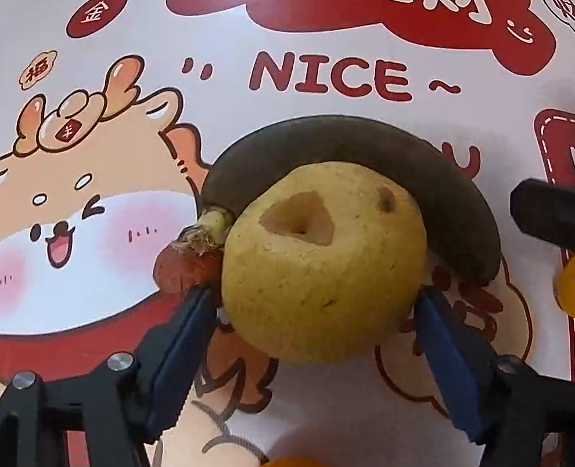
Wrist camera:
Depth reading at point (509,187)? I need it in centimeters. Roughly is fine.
Around 16 centimetres.
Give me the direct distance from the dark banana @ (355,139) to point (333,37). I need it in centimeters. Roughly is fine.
About 10 centimetres, straight-line.
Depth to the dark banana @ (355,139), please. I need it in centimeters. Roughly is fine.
It's 14 centimetres away.
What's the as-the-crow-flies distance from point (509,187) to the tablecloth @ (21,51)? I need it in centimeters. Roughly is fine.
Best guess: 38 centimetres.
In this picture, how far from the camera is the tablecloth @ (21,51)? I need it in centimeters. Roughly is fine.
It's 21 centimetres away.
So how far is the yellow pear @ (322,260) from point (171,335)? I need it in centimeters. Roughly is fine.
It's about 5 centimetres.
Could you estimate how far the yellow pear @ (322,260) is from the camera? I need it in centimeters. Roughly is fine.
The yellow pear @ (322,260) sits about 10 centimetres away.
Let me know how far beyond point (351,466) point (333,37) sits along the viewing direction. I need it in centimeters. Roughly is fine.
That's about 7 centimetres.
